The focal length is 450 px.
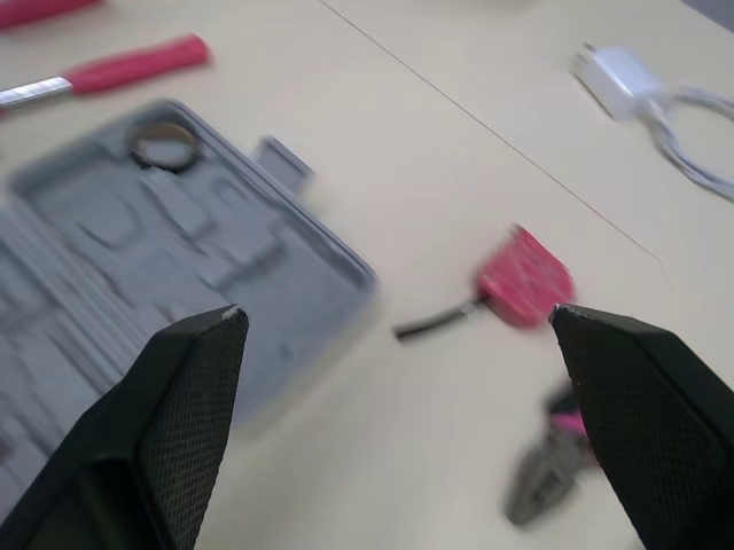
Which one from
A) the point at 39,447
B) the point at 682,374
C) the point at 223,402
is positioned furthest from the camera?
the point at 39,447

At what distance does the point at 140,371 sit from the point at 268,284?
0.651 ft

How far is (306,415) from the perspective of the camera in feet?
0.788

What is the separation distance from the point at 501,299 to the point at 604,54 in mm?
284

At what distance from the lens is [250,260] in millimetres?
256

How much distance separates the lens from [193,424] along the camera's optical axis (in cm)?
7.0

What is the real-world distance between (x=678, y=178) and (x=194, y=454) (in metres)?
0.453

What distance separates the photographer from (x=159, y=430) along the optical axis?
0.060m

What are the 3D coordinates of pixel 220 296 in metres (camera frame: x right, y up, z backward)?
(-0.082, -0.010, -0.253)

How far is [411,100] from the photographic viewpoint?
370mm

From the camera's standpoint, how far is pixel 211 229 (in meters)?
0.267

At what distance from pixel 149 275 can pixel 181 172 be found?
0.236 feet

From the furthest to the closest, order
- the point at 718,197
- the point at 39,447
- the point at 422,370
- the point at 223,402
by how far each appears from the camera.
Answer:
the point at 718,197 → the point at 422,370 → the point at 39,447 → the point at 223,402

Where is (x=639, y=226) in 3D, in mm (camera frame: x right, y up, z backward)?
(217, 42, -350)

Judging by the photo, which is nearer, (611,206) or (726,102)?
(611,206)

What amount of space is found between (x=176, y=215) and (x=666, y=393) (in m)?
0.259

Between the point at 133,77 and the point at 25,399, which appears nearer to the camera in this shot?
the point at 25,399

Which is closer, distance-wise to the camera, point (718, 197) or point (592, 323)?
point (592, 323)

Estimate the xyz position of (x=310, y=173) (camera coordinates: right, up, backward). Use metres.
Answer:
(-0.033, 0.063, -0.267)

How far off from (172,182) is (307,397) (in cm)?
15.4

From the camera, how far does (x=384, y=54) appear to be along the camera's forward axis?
390 mm

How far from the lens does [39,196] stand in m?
0.263

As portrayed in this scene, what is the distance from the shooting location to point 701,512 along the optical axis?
0.197 feet
